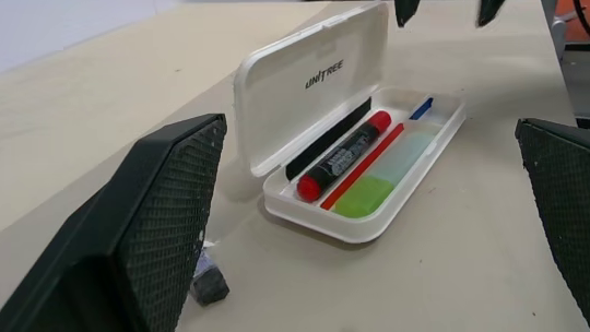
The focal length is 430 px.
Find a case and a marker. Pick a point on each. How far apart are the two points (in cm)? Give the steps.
Case: at (315, 78), depth ≈ 30.5 cm
Marker: at (332, 167), depth ≈ 28.9 cm
Offset across the image ≈ 6.2 cm
Depth offset = 30.5 − 28.9 = 1.6 cm
Total distance = √(offset across the image² + depth offset²) = √(6.2² + 1.6²) = 6.4 cm
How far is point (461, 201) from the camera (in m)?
0.27
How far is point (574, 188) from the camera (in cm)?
8.0
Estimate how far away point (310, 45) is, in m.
0.29
